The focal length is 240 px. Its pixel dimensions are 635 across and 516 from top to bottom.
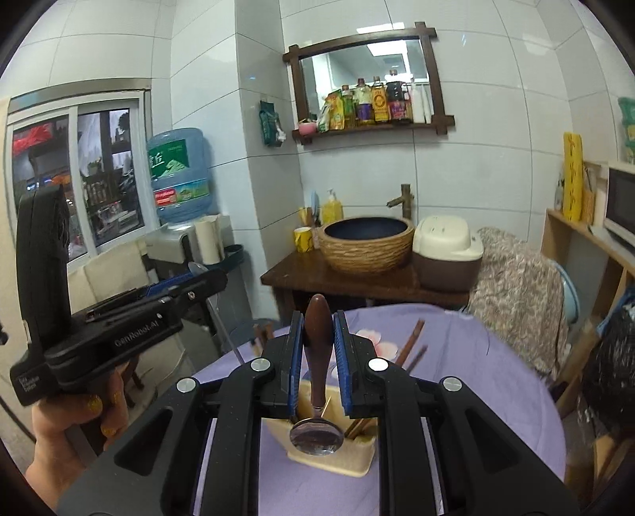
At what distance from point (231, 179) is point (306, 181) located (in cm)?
43.2

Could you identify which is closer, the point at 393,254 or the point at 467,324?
the point at 467,324

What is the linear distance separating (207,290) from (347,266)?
2.342 ft

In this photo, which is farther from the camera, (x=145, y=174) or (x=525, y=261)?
(x=145, y=174)

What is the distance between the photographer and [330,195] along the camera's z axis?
1.183 metres

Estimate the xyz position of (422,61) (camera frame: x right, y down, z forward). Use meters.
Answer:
(0.475, -0.887, 0.768)

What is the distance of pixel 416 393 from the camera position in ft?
0.199

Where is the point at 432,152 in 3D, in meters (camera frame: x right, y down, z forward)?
(0.510, -0.462, 0.935)

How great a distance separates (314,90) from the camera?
3.400 ft

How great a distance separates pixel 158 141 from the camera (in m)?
0.716

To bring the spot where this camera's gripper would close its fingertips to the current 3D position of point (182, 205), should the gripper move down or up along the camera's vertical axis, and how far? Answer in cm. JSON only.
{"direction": "up", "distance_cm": 23.4}

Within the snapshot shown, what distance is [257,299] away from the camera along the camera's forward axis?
1.141m

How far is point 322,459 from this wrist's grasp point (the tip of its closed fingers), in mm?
282

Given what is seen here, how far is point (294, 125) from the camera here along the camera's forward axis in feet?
3.738

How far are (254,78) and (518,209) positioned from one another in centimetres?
132.8

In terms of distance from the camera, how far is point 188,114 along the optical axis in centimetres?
90.2

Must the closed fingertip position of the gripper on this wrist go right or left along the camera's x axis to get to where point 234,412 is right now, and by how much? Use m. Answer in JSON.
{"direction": "left", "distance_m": 0.023}

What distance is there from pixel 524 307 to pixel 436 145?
0.756 metres

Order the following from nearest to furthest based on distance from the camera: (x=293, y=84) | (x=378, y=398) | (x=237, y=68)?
(x=378, y=398) < (x=237, y=68) < (x=293, y=84)

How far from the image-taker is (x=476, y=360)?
1.325 feet

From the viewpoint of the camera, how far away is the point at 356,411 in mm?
62

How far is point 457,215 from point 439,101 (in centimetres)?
52.8

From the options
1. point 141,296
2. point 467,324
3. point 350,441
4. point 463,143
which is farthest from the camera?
point 463,143

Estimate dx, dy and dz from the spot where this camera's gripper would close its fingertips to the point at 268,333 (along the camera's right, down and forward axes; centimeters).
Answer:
(-6.2, 5.9, 16.0)

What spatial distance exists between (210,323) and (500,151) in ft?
4.881

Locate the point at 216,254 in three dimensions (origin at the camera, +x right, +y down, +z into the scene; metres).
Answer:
(-0.378, -0.007, 0.853)

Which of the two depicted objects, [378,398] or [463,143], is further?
[463,143]
